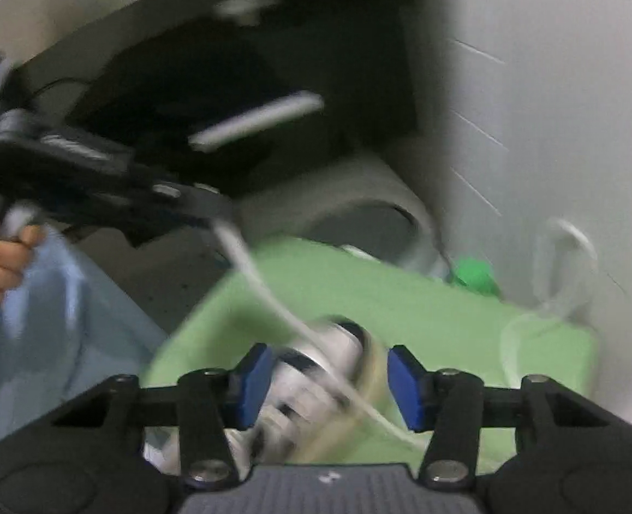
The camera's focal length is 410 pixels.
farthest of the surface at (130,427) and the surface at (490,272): the surface at (490,272)
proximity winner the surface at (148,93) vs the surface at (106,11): the surface at (106,11)
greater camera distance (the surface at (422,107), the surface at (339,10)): the surface at (422,107)
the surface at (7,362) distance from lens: 30.7 centimeters
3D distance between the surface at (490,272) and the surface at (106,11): 55.7 centimeters
